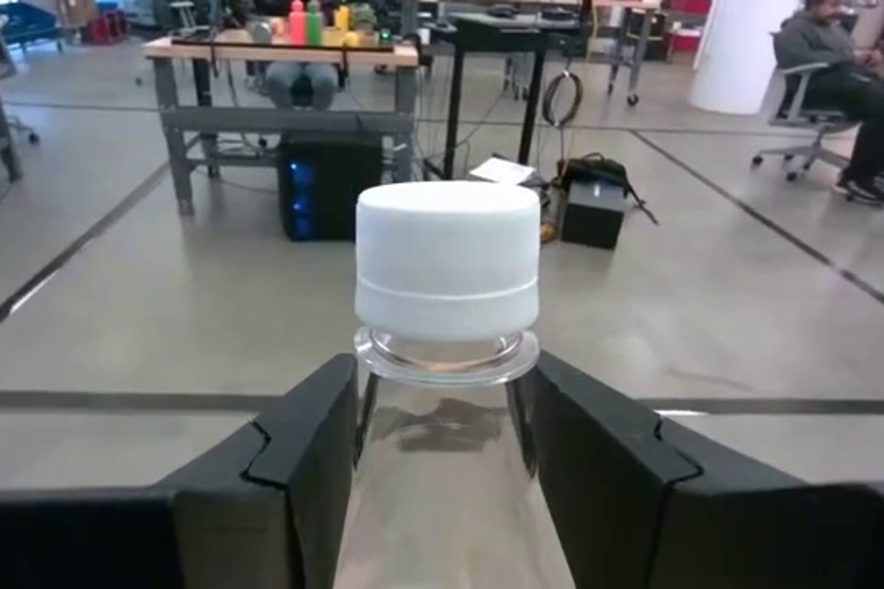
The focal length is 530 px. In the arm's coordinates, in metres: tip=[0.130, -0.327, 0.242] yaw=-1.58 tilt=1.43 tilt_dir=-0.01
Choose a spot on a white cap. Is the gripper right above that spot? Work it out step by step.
White cap: at (446, 260)
Going straight down, the gripper lands at: (451, 380)
Error right in the picture ≈ -0.002 m
Error up in the picture ≈ 0.001 m
Picture right, in the arm's axes = (cos(yaw), sin(yaw)) = (cos(-1.58), sin(-1.58)) = (-0.009, -1.000)
Picture up, in the arm's axes = (-sin(yaw), cos(yaw)) = (1.000, -0.009)
Move = error right * picture right + error up * picture up = -0.002 * (-0.009, -1.000) + 0.001 * (1.000, -0.009) = (0.001, 0.002) m
New position = tip + move = (0.130, -0.327) + (0.001, 0.002) = (0.131, -0.325) m
Length of the move = sqrt(0.001^2 + 0.002^2) = 0.002 m
Lined up (within 0.02 m)? 0.002 < 0.02, so yes
